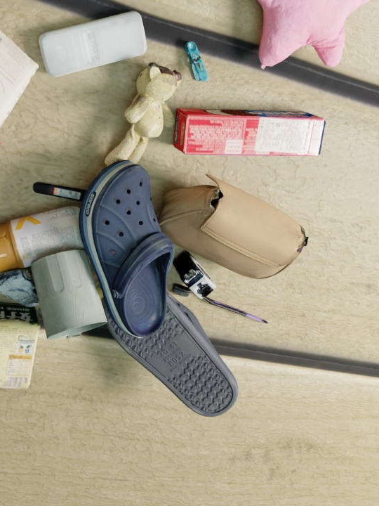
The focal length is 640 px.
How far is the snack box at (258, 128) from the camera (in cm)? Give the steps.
Edge pixels: (174, 131), (323, 133)
Physical size across the line of sight ≈ 21.0 cm
Size in the image = √((323 − 174)² + (133 − 131)²) = 149 px
Depth = focal length × physical size / size in the image = 640 × 21.0 / 149 = 90.2 cm
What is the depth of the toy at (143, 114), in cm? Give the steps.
Edge pixels: (165, 67), (128, 161)
Physical size across the line of sight ≈ 13.5 cm
Size in the image = √((165 − 128)² + (161 − 67)²) = 101 px
Depth = focal length × physical size / size in the image = 640 × 13.5 / 101 = 85.5 cm
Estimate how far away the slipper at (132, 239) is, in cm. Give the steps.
Edge pixels: (103, 169), (159, 327)
Physical size across the line of sight ≈ 22.5 cm
Size in the image = √((159 − 103)² + (327 − 169)²) = 168 px
Depth = focal length × physical size / size in the image = 640 × 22.5 / 168 = 85.7 cm
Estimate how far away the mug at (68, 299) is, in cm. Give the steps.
Edge pixels: (57, 252), (79, 334)
Physical size across the line of sight ≈ 11.7 cm
Size in the image = √((79 − 57)² + (334 − 252)²) = 85 px
Depth = focal length × physical size / size in the image = 640 × 11.7 / 85 = 88.1 cm
